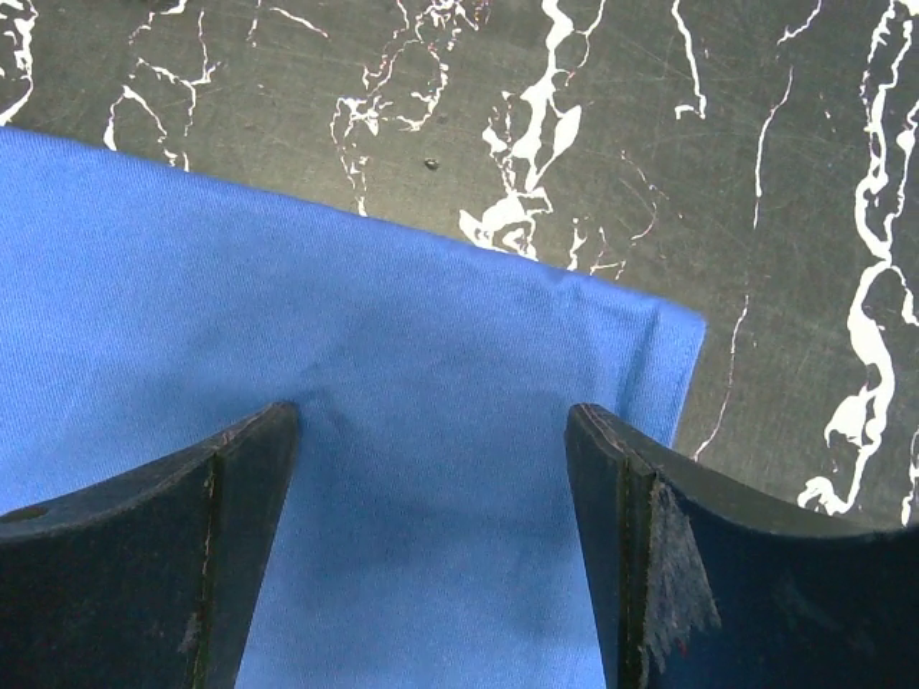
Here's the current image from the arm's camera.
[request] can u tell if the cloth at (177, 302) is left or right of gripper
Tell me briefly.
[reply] From what I can see, left.
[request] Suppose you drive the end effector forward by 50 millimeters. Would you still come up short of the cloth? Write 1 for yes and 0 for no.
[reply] 0
